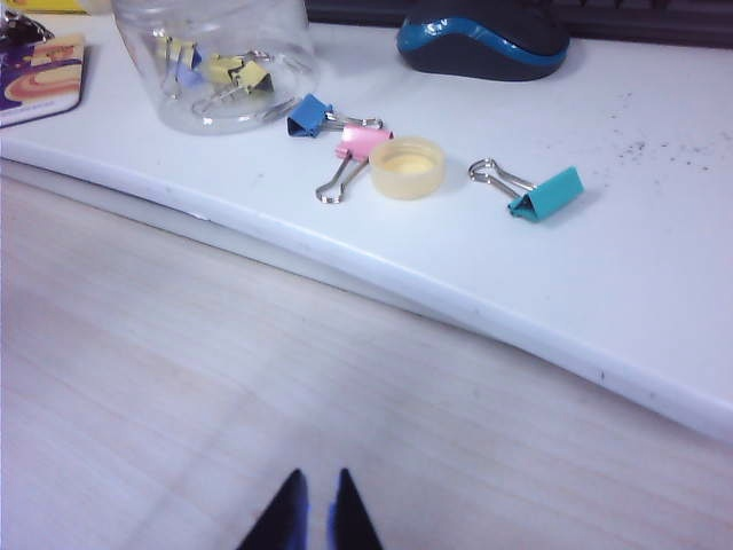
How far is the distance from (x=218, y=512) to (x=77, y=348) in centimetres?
12.4

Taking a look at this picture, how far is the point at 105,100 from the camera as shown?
33.2 centimetres

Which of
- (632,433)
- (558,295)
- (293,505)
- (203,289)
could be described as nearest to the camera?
(293,505)

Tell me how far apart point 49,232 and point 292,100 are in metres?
0.181

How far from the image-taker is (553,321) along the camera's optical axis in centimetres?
17.6

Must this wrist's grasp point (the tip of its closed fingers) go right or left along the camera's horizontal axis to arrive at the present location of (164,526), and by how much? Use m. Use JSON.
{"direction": "left", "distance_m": 0.071}

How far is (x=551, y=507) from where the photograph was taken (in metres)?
0.189

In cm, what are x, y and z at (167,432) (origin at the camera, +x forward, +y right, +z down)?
(22.7, -8.9, 6.9)

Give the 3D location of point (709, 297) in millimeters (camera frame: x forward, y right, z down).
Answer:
(175, 112, 8)

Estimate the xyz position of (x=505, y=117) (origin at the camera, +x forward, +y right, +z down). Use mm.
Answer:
(267, 68, -80)

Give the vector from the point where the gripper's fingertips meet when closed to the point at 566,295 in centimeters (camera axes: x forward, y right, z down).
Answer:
(8.7, 7.7, -3.0)

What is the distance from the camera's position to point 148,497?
0.208m

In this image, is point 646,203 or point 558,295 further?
point 646,203

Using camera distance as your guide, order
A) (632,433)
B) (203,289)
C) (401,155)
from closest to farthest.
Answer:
(632,433)
(401,155)
(203,289)

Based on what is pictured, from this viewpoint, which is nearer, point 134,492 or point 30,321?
point 134,492

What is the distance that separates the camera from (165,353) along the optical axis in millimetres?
257

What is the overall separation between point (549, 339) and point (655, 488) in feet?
0.237

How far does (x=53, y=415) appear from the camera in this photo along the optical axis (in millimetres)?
240

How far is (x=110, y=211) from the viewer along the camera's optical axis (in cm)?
33.1

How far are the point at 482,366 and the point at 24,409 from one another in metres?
0.213

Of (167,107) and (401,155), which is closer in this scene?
(401,155)

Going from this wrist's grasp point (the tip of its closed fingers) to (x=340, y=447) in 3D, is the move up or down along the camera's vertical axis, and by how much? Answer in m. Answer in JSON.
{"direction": "down", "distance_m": 0.034}

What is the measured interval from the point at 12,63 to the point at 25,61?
10 millimetres

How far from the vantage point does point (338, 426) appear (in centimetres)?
22.0

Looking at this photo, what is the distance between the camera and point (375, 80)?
12.19 inches

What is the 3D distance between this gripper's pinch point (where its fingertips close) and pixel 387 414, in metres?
0.128

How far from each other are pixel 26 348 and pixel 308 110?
7.53 inches
